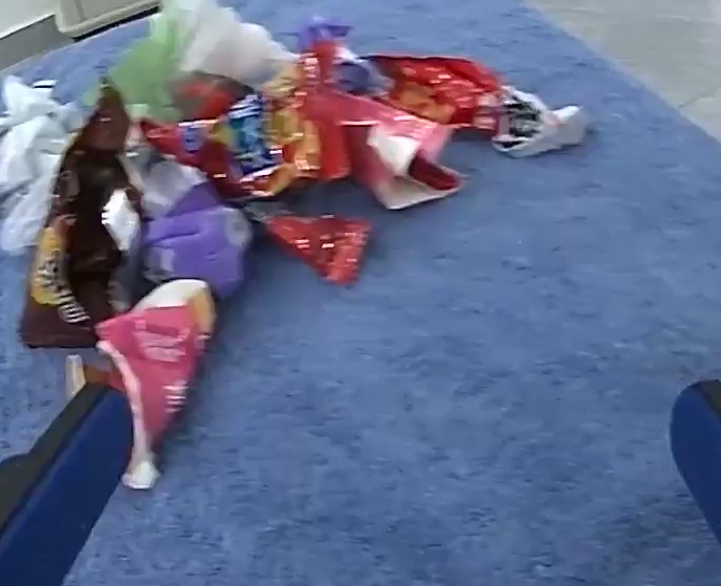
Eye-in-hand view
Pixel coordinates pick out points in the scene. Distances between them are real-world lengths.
Q: Can you estimate how far the point at (681, 135) is from the point at (649, 31)? A rough figure will do. Tell me briefly.
A: About 1021 millimeters apart.
Q: In terms of depth, which comes first from the camera: the point at (556, 549) or the point at (584, 15)? Tell me briefly.
A: The point at (556, 549) sits closer.
Q: How far into the scene is the point at (681, 135), counting from the camera? A rough figure will do. Tell me briefly.
A: Around 278 millimeters.
Q: Work out how far the point at (387, 535) is from the camera's viewpoint. A rough figure will do. Tell me briefly.
A: The depth is 184 millimeters.
Q: How far is the point at (556, 549) away from the point at (387, 535)? A rough figure will do. Tell me briefly.
A: About 50 millimeters, straight-line.
Q: How far is the point at (601, 342) from me, looking through this camera? A rough figure will do. Tell me briefly.
A: I'd say 216 millimeters.
